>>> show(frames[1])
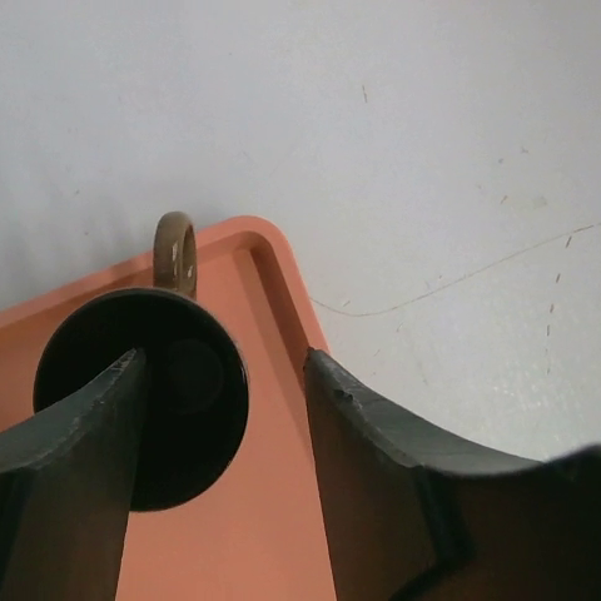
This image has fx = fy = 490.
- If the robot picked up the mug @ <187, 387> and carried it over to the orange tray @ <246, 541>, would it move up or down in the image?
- down
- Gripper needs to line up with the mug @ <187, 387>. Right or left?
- left
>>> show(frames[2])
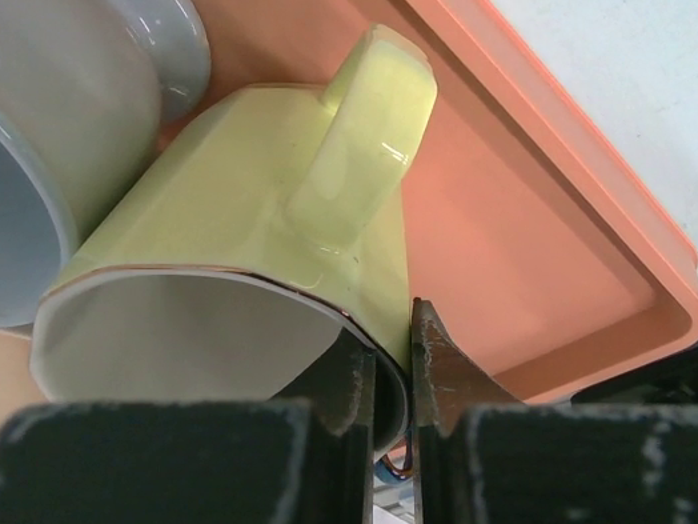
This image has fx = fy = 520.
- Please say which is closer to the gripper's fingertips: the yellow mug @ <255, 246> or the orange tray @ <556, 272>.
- the yellow mug
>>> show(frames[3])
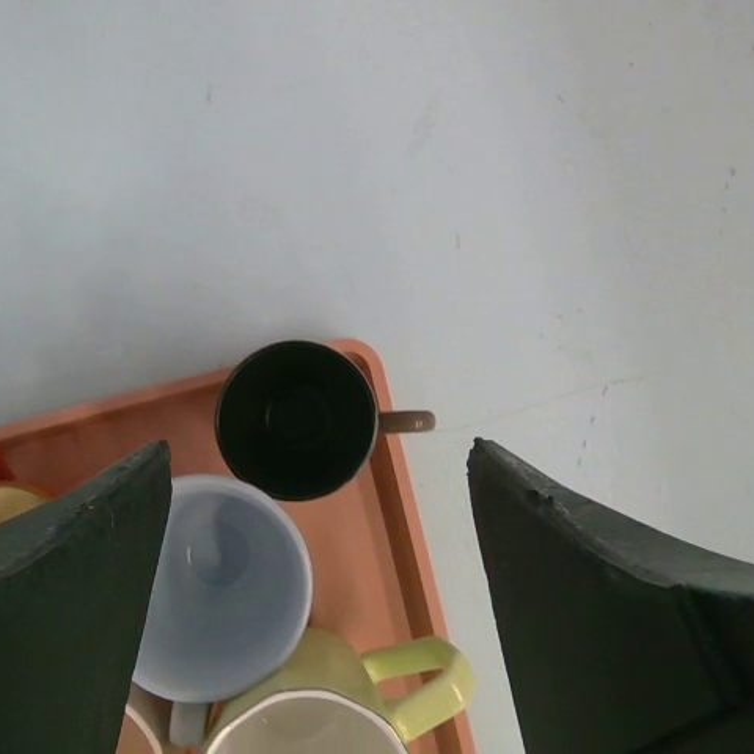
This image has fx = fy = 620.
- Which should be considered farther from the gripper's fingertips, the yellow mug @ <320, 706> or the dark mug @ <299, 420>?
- the dark mug
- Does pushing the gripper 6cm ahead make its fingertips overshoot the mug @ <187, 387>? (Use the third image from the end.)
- yes
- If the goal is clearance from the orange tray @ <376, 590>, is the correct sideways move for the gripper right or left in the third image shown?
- left
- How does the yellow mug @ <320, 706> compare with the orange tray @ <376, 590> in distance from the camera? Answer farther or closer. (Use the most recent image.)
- closer
